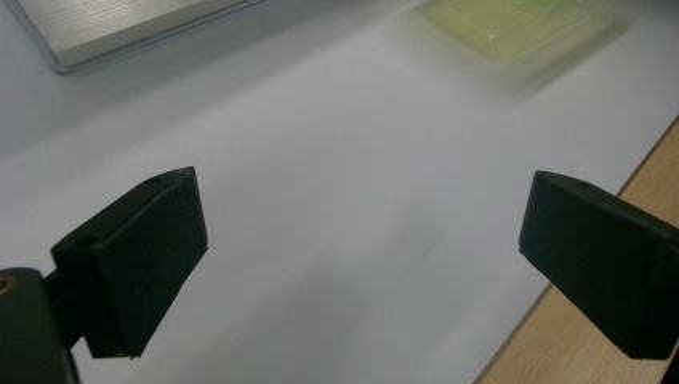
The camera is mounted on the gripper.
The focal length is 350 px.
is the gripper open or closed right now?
the gripper is open.
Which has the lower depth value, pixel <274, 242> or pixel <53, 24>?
Pixel <274, 242>
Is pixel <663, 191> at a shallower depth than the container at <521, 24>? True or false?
True
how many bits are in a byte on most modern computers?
eight bits
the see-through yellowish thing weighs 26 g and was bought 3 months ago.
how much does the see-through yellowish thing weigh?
26 g
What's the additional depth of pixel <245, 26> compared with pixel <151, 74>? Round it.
3 centimetres
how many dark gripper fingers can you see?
two
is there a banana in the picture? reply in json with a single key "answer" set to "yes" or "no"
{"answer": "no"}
